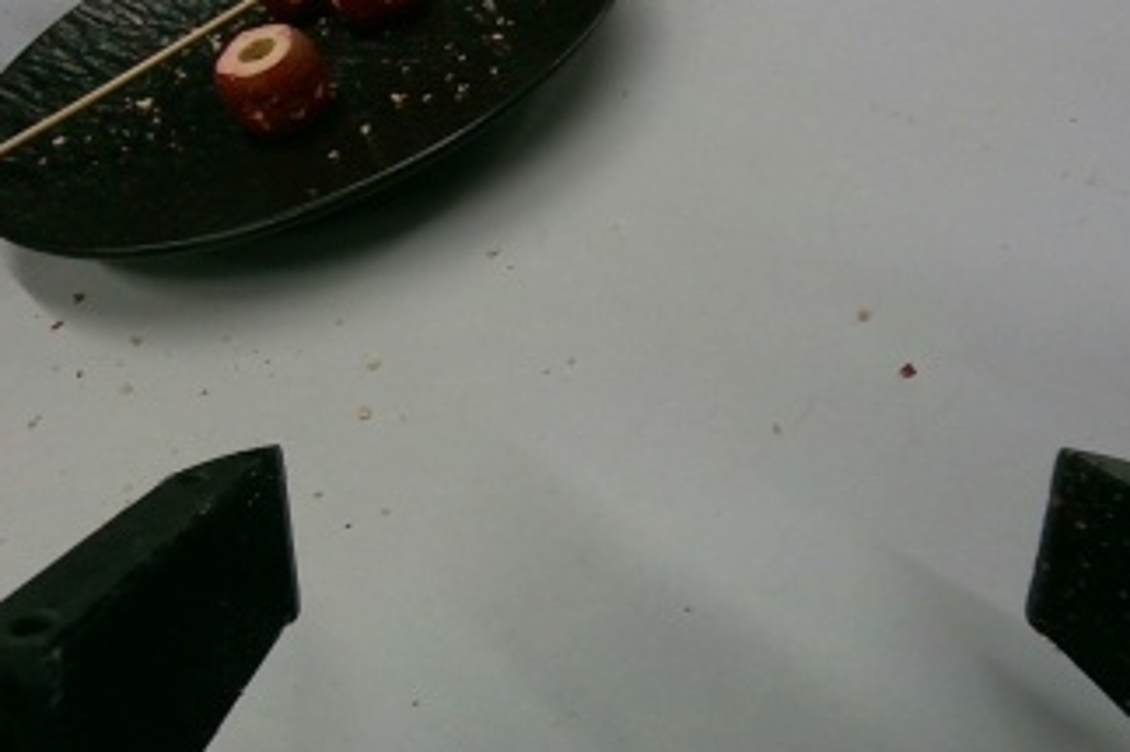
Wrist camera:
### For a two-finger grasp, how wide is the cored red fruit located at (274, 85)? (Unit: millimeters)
I'd put it at 29 mm.

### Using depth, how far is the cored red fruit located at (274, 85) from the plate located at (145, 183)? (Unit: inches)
roughly 1.8 in

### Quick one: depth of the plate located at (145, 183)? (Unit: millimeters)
Around 208 mm.

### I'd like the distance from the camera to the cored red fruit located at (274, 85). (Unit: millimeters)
203 mm, roughly.

